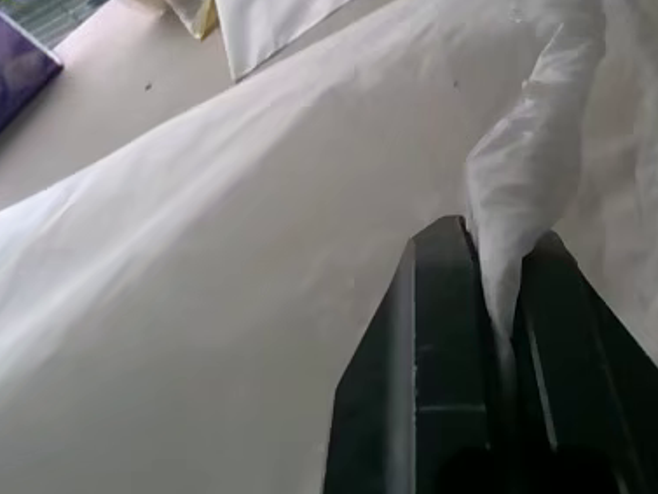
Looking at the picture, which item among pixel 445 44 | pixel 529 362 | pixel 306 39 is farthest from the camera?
pixel 306 39

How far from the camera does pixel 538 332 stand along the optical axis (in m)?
0.065

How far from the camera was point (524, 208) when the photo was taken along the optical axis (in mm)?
77

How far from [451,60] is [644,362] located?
0.272 ft

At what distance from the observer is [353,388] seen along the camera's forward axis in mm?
66

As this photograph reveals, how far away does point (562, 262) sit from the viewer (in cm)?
7.3

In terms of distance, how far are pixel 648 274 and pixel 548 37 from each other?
43 millimetres

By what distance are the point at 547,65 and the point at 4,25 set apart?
2.014 ft

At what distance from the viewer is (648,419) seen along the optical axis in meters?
0.060

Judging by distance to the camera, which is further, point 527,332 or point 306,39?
point 306,39

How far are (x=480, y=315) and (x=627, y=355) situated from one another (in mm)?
15

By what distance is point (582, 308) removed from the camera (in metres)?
0.068

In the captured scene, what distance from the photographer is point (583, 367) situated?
0.204 ft

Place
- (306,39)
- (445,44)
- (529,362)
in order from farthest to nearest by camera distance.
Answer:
1. (306,39)
2. (445,44)
3. (529,362)

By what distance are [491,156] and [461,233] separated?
0.037ft

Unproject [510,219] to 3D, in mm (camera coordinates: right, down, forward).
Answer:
(20, -3, 76)

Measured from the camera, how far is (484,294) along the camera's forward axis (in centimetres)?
7.1

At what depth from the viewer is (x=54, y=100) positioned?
574mm

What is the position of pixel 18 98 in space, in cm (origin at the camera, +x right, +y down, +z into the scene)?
(-26.9, -13.0, 62.3)

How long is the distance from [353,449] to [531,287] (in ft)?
0.080

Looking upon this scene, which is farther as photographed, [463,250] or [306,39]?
[306,39]

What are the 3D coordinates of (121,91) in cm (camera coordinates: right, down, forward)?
(-14.3, -10.8, 49.0)
